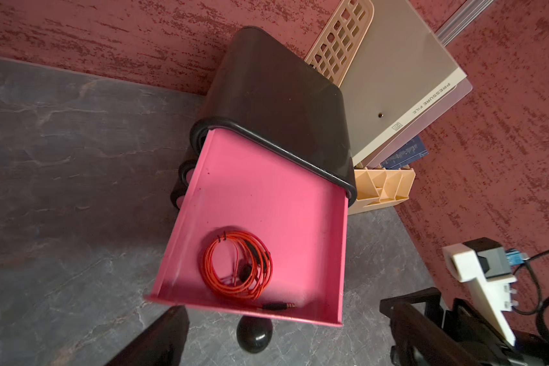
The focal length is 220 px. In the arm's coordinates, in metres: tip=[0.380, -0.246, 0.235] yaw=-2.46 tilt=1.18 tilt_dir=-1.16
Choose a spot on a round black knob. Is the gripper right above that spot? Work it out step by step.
Round black knob: at (254, 334)
Going straight down, the gripper lands at: (183, 343)
Error right in the picture ≈ 0.028 m
Error up in the picture ≈ 0.001 m
Picture right, in the arm's axes = (cos(yaw), sin(yaw)) = (cos(-2.46), sin(-2.46)) = (-0.777, -0.630)
Picture up, in the arm's axes = (-sin(yaw), cos(yaw)) = (0.630, -0.777)
Move = error right × picture right + error up × picture up = 0.028 × (-0.777, -0.630) + 0.001 × (0.630, -0.777) = (-0.021, -0.018) m
New position = tip + move = (0.380, -0.246) + (-0.021, -0.018) = (0.359, -0.264) m
Length of the move = √((-0.021)² + (-0.018)²) = 0.028 m
Lined up (within 0.02 m)? 0.028 ≥ 0.02, so no
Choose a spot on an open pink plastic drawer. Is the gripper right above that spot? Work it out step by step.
Open pink plastic drawer: at (277, 187)
Going straight down, the gripper lands at: (183, 343)
Error right in the picture ≈ 0.039 m
Error up in the picture ≈ 0.137 m
Picture right, in the arm's axes = (cos(yaw), sin(yaw)) = (cos(-2.46), sin(-2.46)) = (-0.777, -0.630)
Picture up, in the arm's axes = (-sin(yaw), cos(yaw)) = (0.630, -0.777)
Move = error right × picture right + error up × picture up = 0.039 × (-0.777, -0.630) + 0.137 × (0.630, -0.777) = (0.056, -0.131) m
New position = tip + move = (0.380, -0.246) + (0.056, -0.131) = (0.436, -0.377) m
Length of the move = √(0.056² + (-0.131)²) = 0.142 m
Lined up (within 0.02 m)? 0.142 ≥ 0.02, so no
